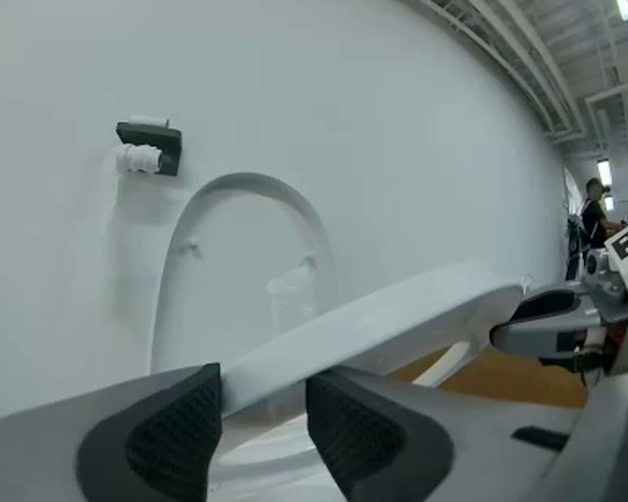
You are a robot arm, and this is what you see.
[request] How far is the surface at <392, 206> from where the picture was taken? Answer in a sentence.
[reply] The camera's distance to the surface at <392, 206> comes out to 96.2 centimetres.
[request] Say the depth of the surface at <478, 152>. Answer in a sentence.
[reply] The camera is separated from the surface at <478, 152> by 136.9 centimetres.
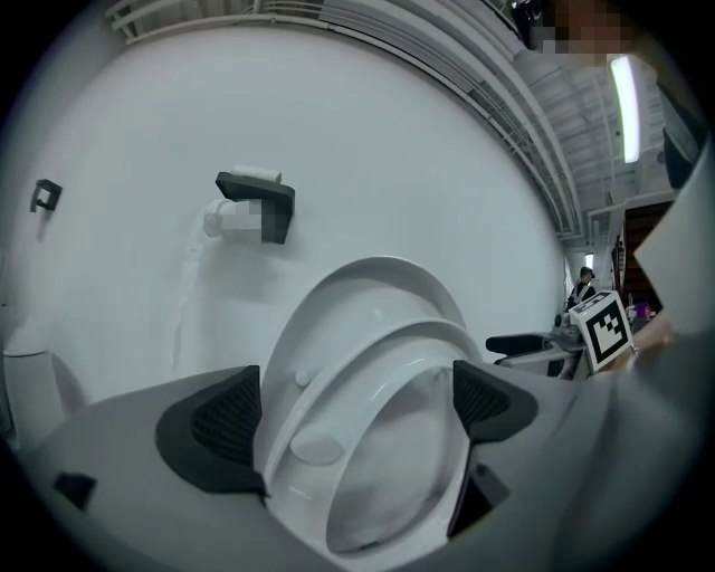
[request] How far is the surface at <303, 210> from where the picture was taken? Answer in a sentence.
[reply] The camera's distance to the surface at <303, 210> comes out to 38.6 centimetres.
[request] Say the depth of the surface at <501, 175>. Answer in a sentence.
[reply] The camera is separated from the surface at <501, 175> by 87.6 centimetres.
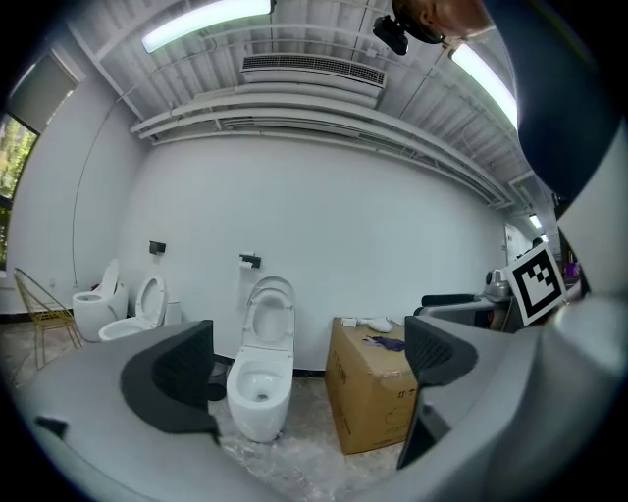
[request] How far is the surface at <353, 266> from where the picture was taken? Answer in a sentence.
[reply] The camera's distance to the surface at <353, 266> comes out to 135.7 centimetres.
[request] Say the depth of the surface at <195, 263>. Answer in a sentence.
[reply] The camera is separated from the surface at <195, 263> by 119.9 centimetres.
